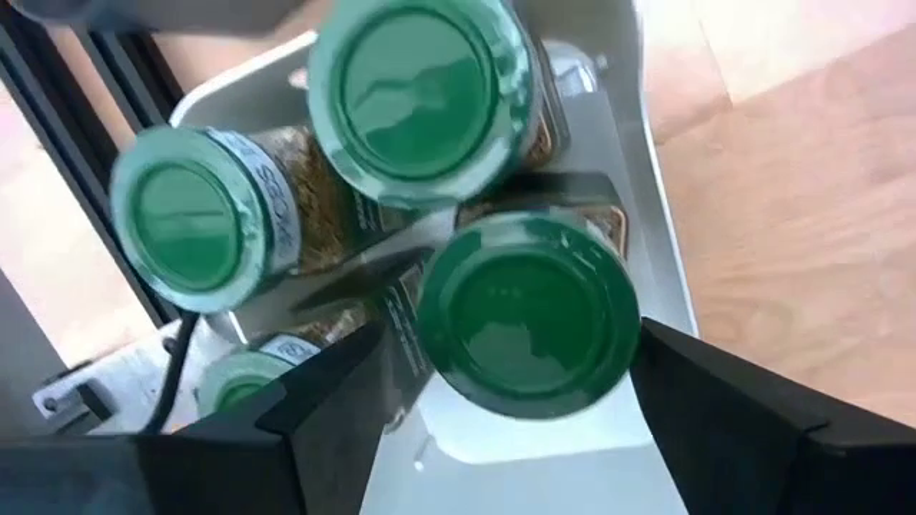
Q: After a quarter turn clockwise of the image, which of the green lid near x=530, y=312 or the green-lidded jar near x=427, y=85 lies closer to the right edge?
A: the green-lidded jar
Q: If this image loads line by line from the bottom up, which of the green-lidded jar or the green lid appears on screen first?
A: the green lid
